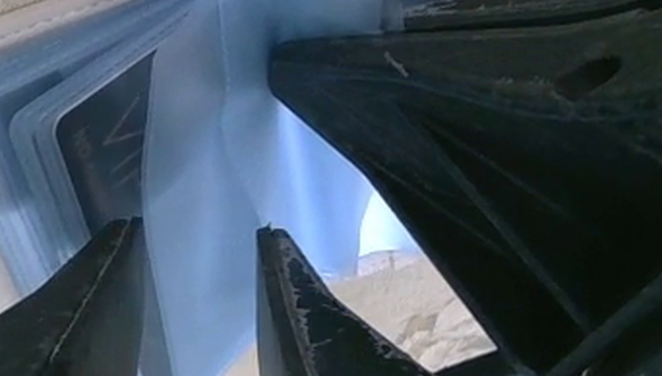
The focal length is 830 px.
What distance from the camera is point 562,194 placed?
0.446 feet

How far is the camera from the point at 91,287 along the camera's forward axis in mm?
106

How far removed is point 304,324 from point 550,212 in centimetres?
5.8

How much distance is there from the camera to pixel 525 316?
15.4 centimetres

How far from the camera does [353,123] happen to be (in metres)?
0.16

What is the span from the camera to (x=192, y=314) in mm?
190

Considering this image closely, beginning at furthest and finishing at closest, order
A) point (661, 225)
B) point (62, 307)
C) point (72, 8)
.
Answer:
point (72, 8), point (661, 225), point (62, 307)

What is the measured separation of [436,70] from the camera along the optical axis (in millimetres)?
133

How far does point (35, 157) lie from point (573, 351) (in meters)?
0.10

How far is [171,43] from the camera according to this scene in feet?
0.52

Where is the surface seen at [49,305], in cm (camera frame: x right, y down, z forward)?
(-3.4, 1.4, 10.0)

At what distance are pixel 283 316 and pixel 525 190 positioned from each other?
0.06 meters

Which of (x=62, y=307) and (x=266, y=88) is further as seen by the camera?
(x=266, y=88)

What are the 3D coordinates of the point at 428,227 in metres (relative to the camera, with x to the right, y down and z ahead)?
(0.018, 0.007, 0.160)

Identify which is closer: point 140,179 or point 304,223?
point 140,179

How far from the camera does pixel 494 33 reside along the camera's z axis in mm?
134

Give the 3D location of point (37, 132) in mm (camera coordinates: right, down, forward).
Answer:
(-56, -10, 154)

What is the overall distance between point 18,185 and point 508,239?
0.10 meters

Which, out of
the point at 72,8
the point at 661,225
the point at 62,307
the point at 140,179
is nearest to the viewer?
the point at 62,307

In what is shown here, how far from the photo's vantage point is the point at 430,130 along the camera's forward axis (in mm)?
146

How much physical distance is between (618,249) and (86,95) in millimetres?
98

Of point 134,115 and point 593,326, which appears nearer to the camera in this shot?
point 593,326

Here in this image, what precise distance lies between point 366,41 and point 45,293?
7.4cm
